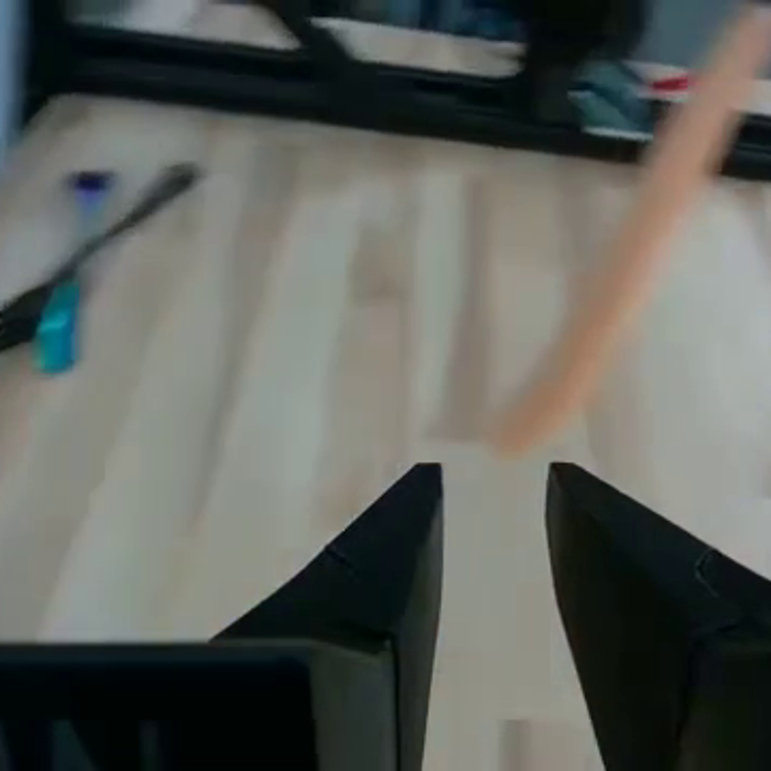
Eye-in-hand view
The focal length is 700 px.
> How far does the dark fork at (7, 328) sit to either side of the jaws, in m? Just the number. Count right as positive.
-0.24
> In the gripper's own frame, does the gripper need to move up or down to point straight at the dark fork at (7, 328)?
down
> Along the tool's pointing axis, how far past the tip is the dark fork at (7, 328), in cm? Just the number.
25
